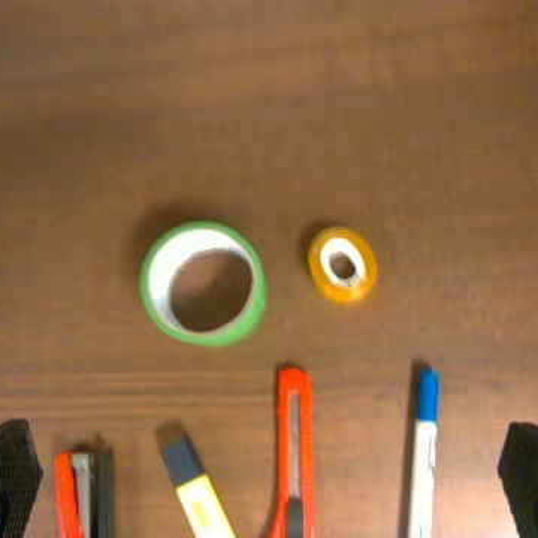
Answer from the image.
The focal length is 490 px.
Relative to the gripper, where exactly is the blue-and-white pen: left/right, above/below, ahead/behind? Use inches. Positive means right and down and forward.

4.4, 7.8, 7.9

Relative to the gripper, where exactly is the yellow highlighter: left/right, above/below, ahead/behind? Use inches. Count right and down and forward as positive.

-2.5, 8.7, 7.5

